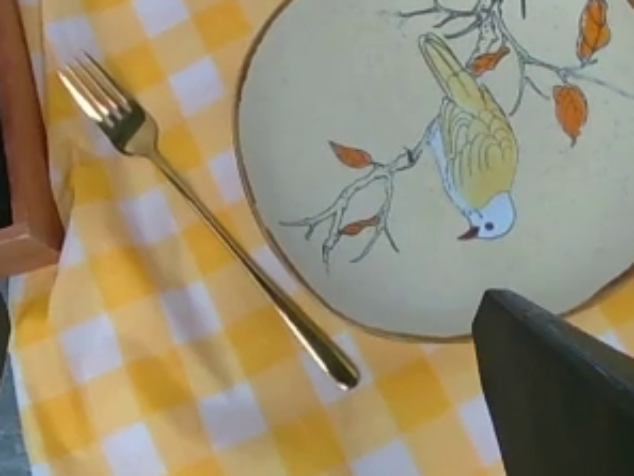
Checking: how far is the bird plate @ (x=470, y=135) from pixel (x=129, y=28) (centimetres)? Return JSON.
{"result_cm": 18.6}
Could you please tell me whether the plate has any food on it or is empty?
It is empty.
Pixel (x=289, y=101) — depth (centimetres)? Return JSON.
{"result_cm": 39.7}
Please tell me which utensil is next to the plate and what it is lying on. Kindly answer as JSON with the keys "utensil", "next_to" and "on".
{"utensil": "fork", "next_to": "plate", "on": "checkered cloth"}
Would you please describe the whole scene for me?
A gold-coloured fork lies beside a pale plate decorated with a yellow bird, branches and orange leaves. Both rest on a yellow and white checkered cloth. Part of a brown wooden object shows at the upper left, and a dark gripper finger reaches in at the lower right.
